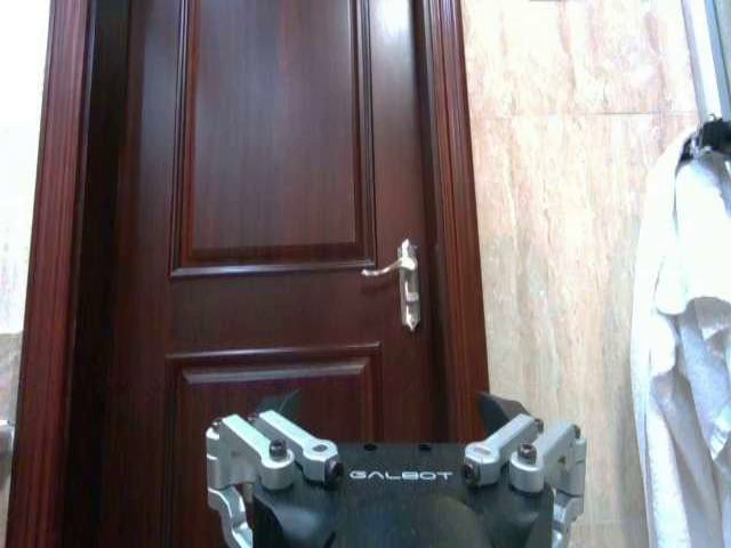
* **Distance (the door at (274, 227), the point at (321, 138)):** 188 millimeters.
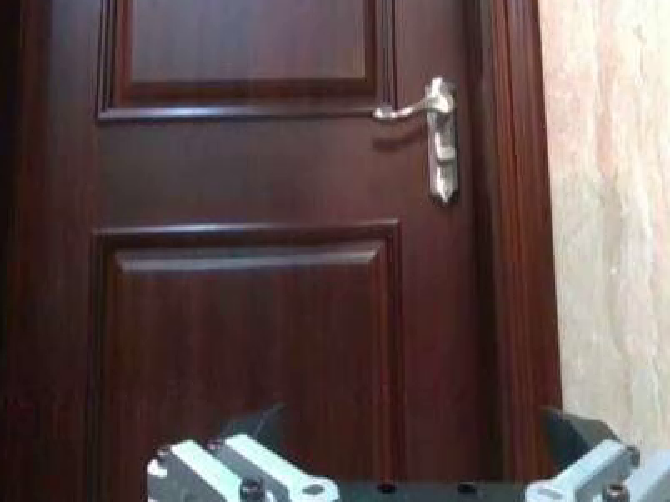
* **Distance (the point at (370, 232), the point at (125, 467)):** 421 millimeters.
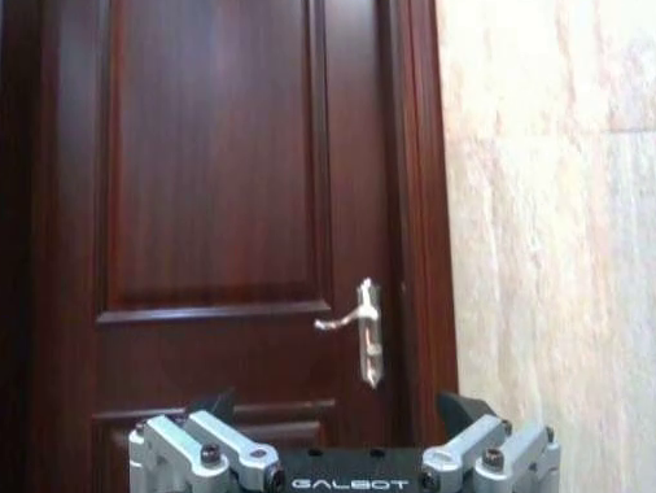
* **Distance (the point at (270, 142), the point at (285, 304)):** 238 millimeters.
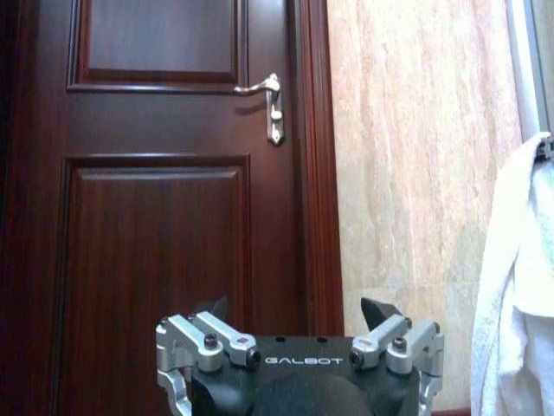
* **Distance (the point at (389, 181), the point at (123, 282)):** 645 millimeters.
